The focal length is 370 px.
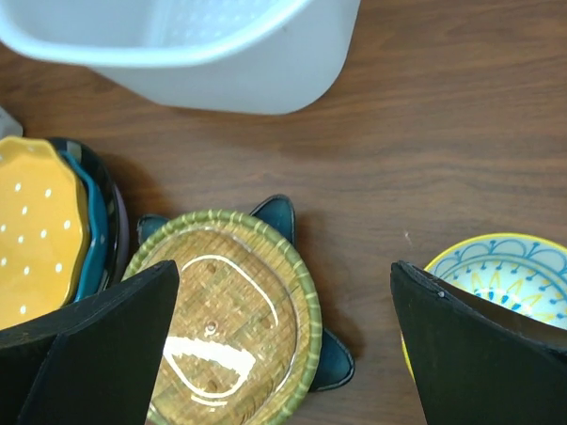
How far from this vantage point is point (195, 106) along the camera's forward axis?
356 mm

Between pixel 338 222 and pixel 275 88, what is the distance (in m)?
0.118

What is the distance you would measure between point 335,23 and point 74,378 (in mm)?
245

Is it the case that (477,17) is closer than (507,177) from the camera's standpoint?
No

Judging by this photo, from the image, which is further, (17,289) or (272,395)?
(17,289)

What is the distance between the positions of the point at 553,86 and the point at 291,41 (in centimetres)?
20.5

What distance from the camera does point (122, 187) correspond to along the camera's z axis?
39.0 cm

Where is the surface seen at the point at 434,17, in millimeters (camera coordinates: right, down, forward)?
(128, -165, 313)

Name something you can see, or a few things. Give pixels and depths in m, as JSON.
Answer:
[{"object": "blue star plate", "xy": [330, 362], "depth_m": 0.261}]

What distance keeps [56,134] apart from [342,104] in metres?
0.335

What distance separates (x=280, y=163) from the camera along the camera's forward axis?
0.336m

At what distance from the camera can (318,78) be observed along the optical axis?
0.284 metres

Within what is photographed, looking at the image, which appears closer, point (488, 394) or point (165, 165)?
point (488, 394)

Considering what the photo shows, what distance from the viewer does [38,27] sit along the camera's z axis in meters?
0.284

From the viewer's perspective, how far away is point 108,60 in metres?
0.229

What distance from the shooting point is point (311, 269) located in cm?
31.2

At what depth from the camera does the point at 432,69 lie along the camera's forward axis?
30.7 centimetres

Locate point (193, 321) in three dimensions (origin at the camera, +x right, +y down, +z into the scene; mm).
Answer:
(-73, 88, 297)
